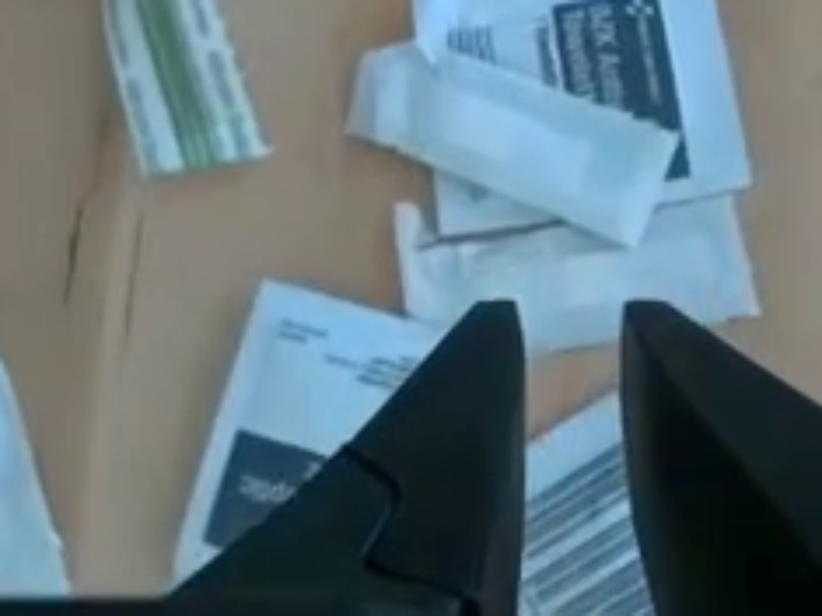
<question>To grab the white paper strip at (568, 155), should the gripper move toward the right or left side of the image?
A) left
B) right</question>
<answer>B</answer>
<question>If you stood where the camera is, facing the same way, which way, left or right, would you turn your head to look straight at the white paper strip?
A) left
B) right</question>
<answer>B</answer>
